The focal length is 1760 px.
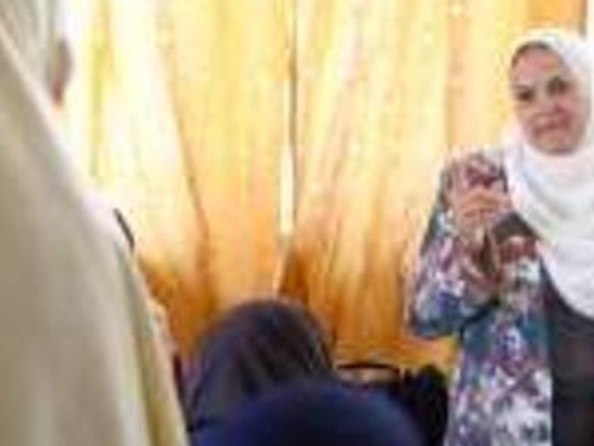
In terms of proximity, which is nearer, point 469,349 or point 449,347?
point 469,349

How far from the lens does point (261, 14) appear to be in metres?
3.91

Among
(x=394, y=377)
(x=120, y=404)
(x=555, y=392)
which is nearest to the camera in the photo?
(x=120, y=404)

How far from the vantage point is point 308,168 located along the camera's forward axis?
12.8 feet

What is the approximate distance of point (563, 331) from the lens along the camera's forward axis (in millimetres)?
3145

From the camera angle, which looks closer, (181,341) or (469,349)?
(469,349)

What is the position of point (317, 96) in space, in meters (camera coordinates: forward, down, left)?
(3.92, -0.28, -0.05)

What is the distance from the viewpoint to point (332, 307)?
152 inches

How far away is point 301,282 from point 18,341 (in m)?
2.44

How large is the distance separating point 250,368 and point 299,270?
3.33 ft

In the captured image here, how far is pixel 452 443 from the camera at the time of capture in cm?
322

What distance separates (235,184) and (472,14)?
0.66m

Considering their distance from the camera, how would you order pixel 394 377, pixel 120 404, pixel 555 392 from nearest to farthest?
pixel 120 404 < pixel 555 392 < pixel 394 377

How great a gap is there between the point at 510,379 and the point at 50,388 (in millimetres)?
1753

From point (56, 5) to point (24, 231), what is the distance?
30cm

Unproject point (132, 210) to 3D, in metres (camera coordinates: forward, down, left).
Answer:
(3.86, -0.03, 0.36)

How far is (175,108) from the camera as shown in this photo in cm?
387

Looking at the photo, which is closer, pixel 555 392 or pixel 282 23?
pixel 555 392

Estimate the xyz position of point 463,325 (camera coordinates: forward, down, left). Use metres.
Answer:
(3.19, 0.19, -0.30)

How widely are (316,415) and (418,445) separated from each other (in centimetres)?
15

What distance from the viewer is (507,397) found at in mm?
3121

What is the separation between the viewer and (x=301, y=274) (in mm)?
3897

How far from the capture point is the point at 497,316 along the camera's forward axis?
316 cm
